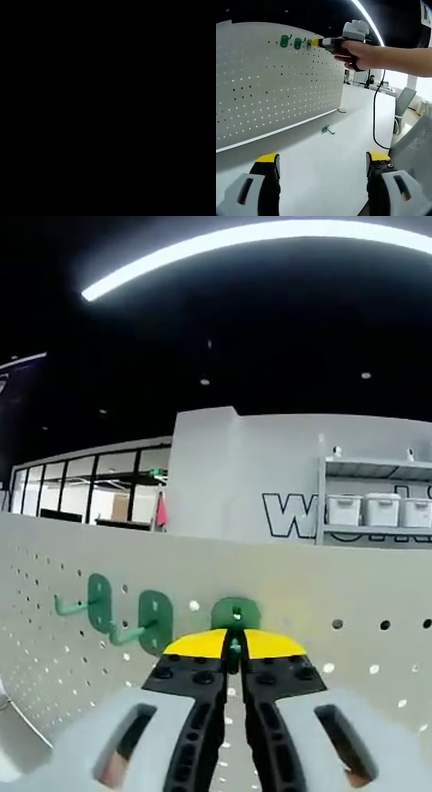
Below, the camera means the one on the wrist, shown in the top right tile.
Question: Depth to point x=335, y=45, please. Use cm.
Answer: 23.4

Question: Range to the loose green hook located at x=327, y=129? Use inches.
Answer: 14.6

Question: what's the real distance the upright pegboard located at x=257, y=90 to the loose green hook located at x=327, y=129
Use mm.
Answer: 286

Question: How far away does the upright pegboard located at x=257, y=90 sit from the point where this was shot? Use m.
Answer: 0.225

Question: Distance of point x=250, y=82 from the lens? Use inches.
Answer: 7.9

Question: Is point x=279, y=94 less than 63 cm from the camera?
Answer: yes

